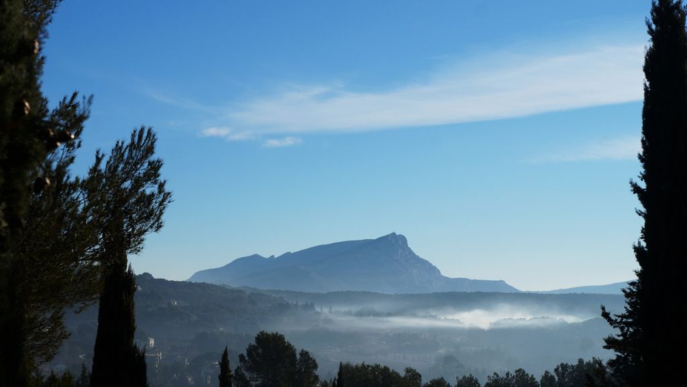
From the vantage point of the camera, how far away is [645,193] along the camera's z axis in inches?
613

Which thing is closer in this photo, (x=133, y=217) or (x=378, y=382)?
(x=133, y=217)

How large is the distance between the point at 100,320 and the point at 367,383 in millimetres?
46837

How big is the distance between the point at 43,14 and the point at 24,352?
850 centimetres

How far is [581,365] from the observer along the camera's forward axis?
2309 inches

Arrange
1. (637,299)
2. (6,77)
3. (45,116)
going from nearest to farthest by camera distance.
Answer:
1. (6,77)
2. (45,116)
3. (637,299)

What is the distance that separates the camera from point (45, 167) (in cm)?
1245

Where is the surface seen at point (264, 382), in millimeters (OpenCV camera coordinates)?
(-8784, 21044, 67500)

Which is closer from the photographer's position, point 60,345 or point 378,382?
point 60,345

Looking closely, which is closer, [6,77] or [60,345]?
[6,77]

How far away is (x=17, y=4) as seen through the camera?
6.38 m

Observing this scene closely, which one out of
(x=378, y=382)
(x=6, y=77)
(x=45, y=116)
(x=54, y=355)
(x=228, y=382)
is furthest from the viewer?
(x=378, y=382)

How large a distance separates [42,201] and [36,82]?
802cm

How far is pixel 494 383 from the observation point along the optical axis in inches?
2547

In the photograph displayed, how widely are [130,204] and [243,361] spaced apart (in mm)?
54808

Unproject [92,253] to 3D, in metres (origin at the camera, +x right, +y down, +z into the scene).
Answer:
(-6.65, 1.59, 16.03)

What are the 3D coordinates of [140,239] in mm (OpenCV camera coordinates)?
(-5905, 1337, 17625)

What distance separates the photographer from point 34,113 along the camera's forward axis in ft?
21.6

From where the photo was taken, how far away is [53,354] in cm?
1802

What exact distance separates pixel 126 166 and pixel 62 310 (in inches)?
176

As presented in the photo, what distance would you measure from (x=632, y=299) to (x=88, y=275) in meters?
14.9

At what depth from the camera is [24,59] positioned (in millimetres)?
6426

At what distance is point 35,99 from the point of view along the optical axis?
6664 mm
